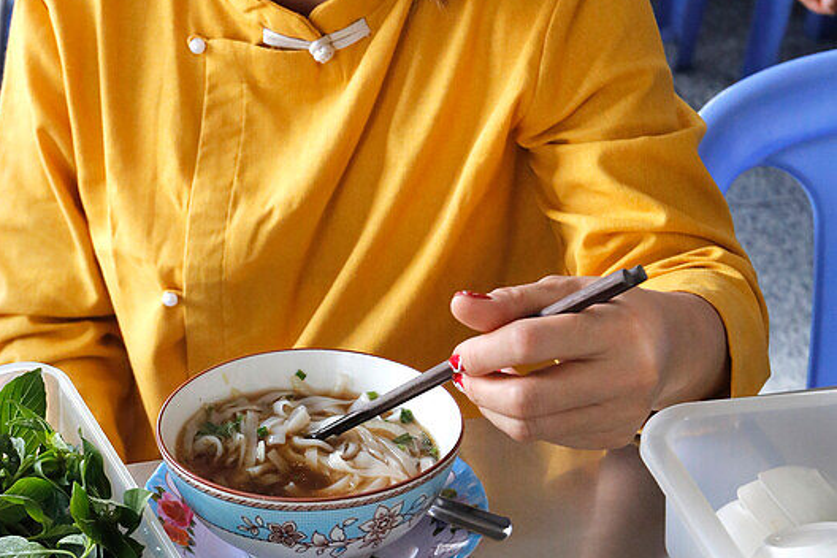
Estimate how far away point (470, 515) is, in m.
1.146
